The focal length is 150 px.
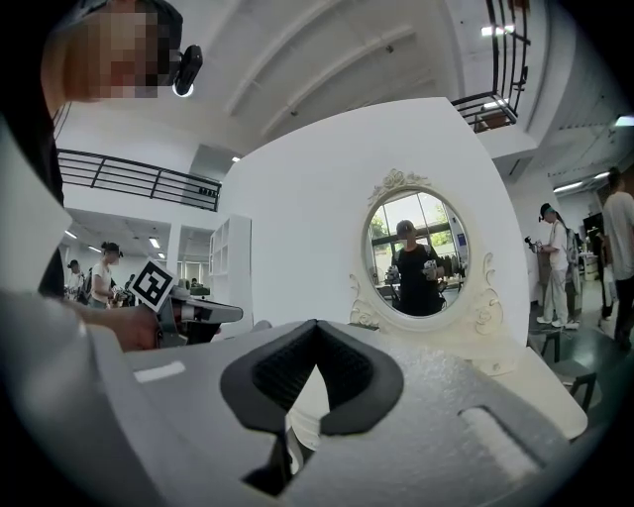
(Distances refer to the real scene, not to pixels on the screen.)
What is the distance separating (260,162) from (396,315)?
2056 millimetres

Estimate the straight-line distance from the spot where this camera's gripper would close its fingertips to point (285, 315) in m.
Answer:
1.081

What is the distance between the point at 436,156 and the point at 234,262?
1.721 metres

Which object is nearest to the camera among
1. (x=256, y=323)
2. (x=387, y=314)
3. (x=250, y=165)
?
(x=387, y=314)

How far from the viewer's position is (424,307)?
1.643 feet

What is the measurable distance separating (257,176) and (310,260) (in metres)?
1.399

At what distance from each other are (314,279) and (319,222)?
35.0cm

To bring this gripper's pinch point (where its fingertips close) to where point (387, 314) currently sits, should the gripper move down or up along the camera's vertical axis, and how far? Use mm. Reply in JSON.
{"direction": "down", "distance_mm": 229}

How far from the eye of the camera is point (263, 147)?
171.2cm

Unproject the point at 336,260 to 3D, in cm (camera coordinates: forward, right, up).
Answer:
(79.7, 9.8, -6.4)

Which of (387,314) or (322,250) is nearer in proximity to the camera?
(387,314)

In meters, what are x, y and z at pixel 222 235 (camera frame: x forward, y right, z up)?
(1.591, -1.128, 0.164)

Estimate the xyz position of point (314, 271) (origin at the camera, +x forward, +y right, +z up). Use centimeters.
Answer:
(89.7, -2.1, -13.8)

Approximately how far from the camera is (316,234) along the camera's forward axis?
91.0 cm

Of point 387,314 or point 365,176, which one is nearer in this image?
point 387,314

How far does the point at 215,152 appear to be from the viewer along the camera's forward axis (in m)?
3.395

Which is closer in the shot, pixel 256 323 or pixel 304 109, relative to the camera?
pixel 256 323

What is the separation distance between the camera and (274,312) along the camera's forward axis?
1.162 m

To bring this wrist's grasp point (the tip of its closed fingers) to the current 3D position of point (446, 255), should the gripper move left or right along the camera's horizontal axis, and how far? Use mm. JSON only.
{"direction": "right", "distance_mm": 499}

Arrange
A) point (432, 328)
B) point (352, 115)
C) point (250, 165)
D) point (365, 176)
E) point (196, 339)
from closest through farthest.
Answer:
1. point (196, 339)
2. point (432, 328)
3. point (365, 176)
4. point (352, 115)
5. point (250, 165)

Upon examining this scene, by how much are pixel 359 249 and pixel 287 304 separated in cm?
68.1

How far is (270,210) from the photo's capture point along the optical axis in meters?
1.320

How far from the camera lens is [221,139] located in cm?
325.1

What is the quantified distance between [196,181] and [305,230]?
394.3cm

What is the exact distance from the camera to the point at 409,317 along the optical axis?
52.9 centimetres

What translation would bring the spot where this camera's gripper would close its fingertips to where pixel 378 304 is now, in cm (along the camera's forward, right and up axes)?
(50.7, 27.6, -19.3)

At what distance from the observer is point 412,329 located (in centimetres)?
50.4
